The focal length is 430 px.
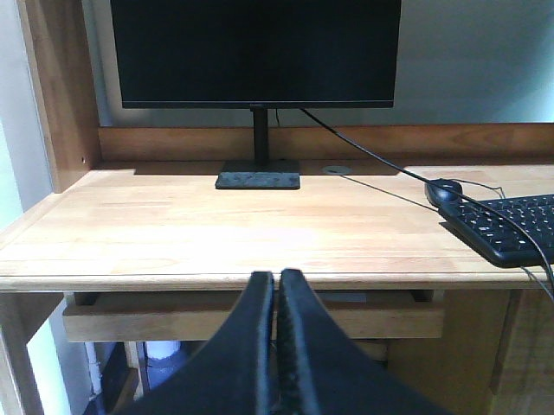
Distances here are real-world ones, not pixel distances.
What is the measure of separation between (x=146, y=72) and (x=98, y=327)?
18.76 inches

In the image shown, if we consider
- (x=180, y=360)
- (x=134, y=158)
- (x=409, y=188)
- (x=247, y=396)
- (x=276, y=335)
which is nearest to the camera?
(x=247, y=396)

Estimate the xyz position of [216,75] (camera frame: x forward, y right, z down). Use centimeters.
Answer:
(82.6, -12.4, -22.6)

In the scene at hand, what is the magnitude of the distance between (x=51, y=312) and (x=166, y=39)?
521mm

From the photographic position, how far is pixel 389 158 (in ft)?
3.393

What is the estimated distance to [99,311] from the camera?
58.6cm

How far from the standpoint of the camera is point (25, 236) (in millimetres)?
653

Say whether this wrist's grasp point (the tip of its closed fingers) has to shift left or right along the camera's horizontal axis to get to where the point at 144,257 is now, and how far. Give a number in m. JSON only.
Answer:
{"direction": "left", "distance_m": 0.192}

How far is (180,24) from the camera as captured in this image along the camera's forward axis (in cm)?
79.1

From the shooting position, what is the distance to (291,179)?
0.883m

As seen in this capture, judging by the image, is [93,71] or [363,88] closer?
[363,88]

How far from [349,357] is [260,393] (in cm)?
1.9

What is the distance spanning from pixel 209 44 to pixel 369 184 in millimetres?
415

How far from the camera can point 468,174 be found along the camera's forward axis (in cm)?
93.8

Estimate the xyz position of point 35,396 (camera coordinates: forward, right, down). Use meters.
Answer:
(0.683, -0.392, 0.325)

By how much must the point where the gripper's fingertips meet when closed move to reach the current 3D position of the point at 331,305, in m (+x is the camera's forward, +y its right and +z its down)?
(0.480, 0.069, 0.128)

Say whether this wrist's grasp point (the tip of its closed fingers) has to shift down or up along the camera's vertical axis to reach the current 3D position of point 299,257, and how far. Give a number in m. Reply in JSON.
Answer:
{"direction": "down", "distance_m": 0.061}

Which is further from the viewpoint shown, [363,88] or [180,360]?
[180,360]

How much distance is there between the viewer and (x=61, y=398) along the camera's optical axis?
101.9 cm

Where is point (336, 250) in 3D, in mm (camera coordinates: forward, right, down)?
(623, 80, 84)

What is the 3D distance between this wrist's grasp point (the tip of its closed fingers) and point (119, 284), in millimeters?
492

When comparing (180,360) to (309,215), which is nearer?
(309,215)

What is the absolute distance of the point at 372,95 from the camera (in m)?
0.822

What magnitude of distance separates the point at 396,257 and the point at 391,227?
9.5 centimetres

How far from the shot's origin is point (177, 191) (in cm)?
83.6

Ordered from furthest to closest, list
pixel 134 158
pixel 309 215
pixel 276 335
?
1. pixel 134 158
2. pixel 309 215
3. pixel 276 335

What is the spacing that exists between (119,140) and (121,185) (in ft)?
0.625
